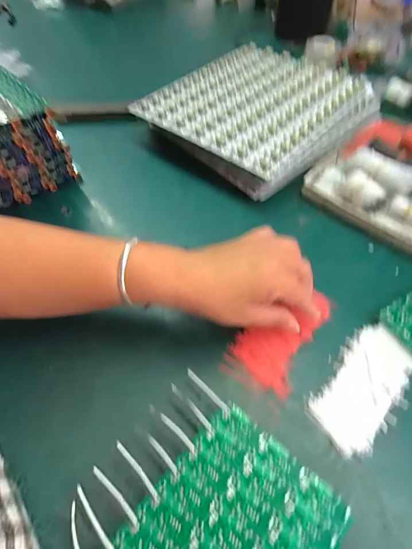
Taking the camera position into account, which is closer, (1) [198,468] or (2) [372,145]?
(1) [198,468]

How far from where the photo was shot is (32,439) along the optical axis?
27.2 centimetres

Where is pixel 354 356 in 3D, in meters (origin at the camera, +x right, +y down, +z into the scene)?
(0.134, 0.074, 0.296)

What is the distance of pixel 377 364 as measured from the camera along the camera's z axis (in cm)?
29.0

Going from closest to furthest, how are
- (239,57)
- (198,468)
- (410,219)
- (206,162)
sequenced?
(198,468) → (410,219) → (206,162) → (239,57)

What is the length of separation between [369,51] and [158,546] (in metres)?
0.786

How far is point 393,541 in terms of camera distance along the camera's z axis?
228 mm

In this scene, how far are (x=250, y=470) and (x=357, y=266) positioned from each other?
238 millimetres

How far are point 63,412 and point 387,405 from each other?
0.276 metres

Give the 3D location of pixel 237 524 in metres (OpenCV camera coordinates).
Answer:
(0.021, 0.169, 0.222)

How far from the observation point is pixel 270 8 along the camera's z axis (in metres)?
0.765

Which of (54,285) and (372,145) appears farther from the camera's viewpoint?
(372,145)

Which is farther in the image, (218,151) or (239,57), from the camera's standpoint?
(239,57)

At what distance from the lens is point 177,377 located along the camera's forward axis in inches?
11.56

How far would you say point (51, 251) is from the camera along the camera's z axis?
0.250 meters

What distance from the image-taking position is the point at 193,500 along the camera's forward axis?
229 millimetres

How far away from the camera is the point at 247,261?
0.254m

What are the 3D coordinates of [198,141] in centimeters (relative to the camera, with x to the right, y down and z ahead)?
(-0.9, -16.9, 41.8)

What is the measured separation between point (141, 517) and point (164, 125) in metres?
0.435

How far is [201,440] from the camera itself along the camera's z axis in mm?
251

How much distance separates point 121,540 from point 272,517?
4.02 inches

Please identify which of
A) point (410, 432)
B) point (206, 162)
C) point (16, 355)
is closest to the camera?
point (410, 432)

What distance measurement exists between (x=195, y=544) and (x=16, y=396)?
0.192 metres
